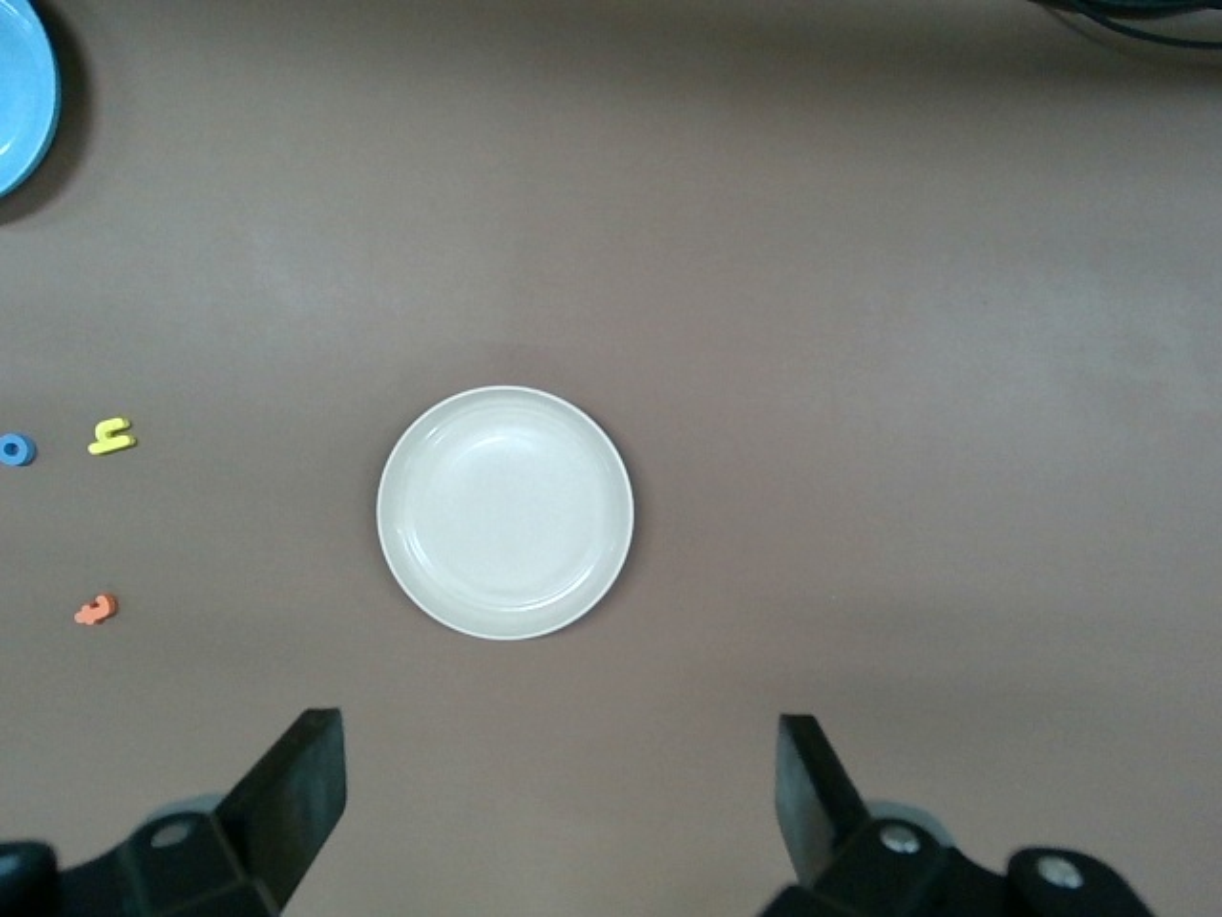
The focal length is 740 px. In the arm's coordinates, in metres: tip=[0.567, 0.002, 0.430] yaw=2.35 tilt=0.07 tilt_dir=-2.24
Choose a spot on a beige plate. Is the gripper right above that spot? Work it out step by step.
Beige plate: pixel (506, 509)
Going straight down, the gripper lands at: (602, 513)
Offset right in the image ~ -0.076 m
Offset up in the image ~ 0.004 m
Image right, in the arm's axes = (cos(yaw), sin(yaw)) = (cos(2.35), sin(2.35)) = (-0.703, 0.711)
Image up, in the arm's axes = (-sin(yaw), cos(yaw)) = (-0.711, -0.703)
Move = offset right * image right + offset up * image up = -0.076 * (-0.703, 0.711) + 0.004 * (-0.711, -0.703) = (0.051, -0.057) m
Target = tip + move = (0.567, 0.002) + (0.051, -0.057) = (0.618, -0.055) m
Distance to move = sqrt(0.051**2 + (-0.057)**2) = 0.076 m
Lined up (within 0.02 m)? 0.076 >= 0.02, so no
